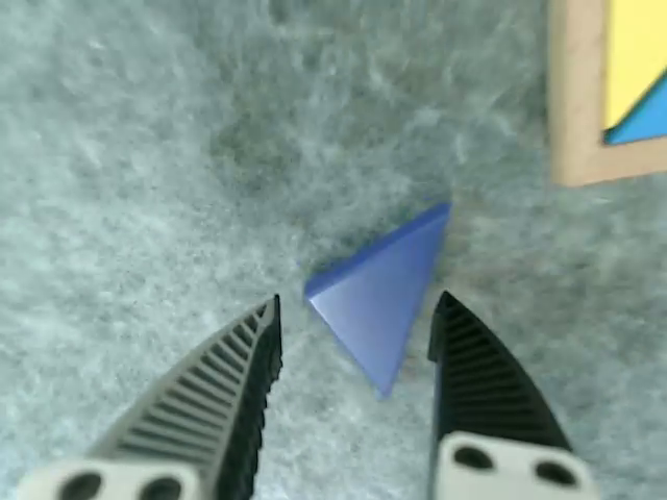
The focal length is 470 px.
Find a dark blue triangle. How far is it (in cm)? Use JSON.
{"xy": [377, 297], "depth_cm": 13.1}
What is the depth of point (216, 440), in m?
0.080
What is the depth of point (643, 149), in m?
0.115
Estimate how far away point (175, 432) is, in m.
0.081
